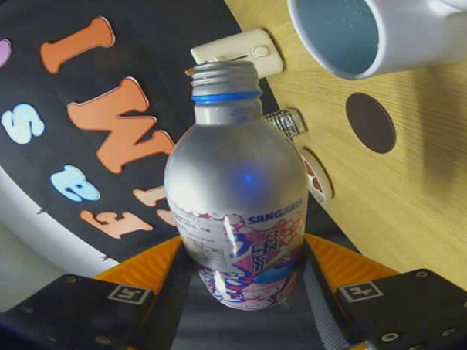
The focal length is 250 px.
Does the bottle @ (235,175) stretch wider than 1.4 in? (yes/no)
Yes.
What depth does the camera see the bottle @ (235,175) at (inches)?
3 in.
